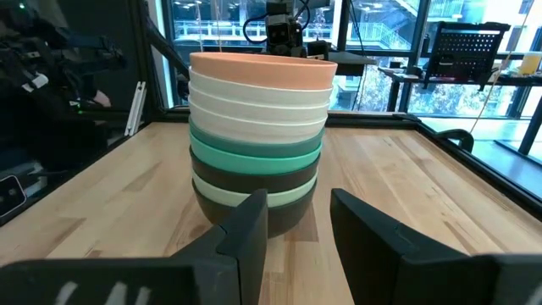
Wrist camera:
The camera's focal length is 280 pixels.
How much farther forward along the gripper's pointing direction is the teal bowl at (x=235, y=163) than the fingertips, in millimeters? 139
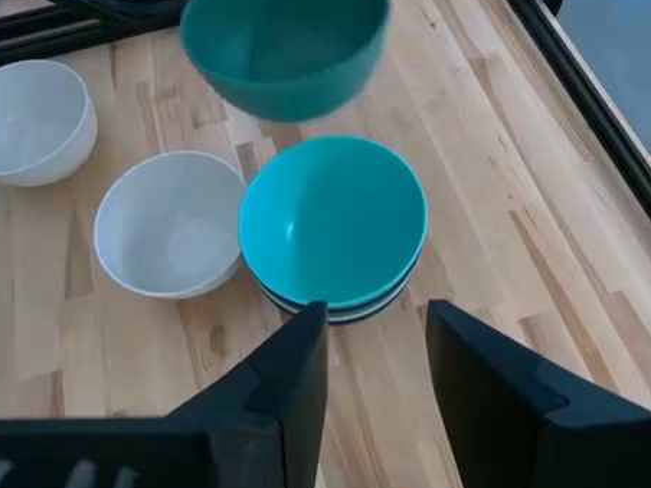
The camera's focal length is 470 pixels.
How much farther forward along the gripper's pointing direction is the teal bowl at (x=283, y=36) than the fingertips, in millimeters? 302
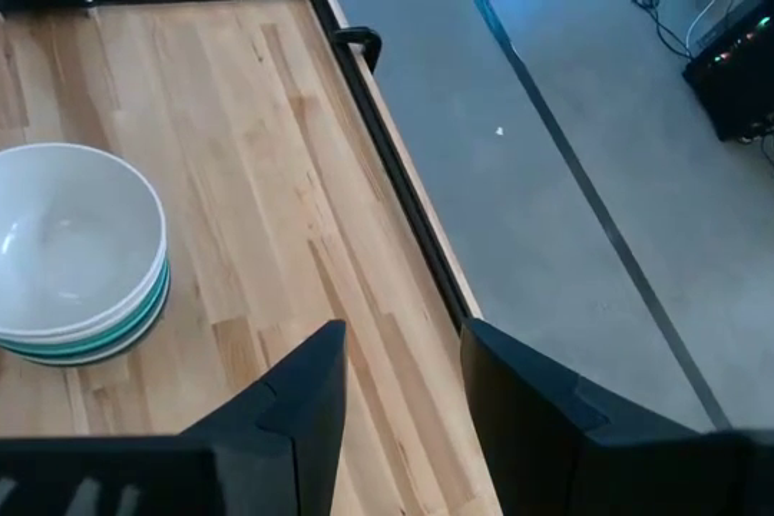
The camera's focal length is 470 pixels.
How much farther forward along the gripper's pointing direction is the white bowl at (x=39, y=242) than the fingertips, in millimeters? 257
